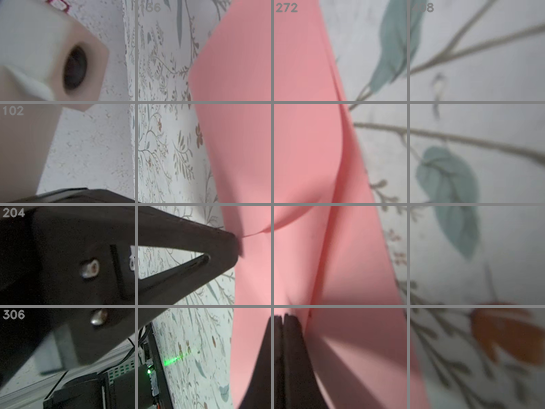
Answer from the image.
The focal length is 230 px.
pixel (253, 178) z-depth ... 4 in
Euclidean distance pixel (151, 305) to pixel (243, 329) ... 2 in
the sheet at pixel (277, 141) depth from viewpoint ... 4 in
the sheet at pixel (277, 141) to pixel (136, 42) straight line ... 15 in
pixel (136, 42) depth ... 13 in
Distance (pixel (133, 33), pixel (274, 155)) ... 16 in
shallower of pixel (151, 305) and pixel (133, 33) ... pixel (151, 305)
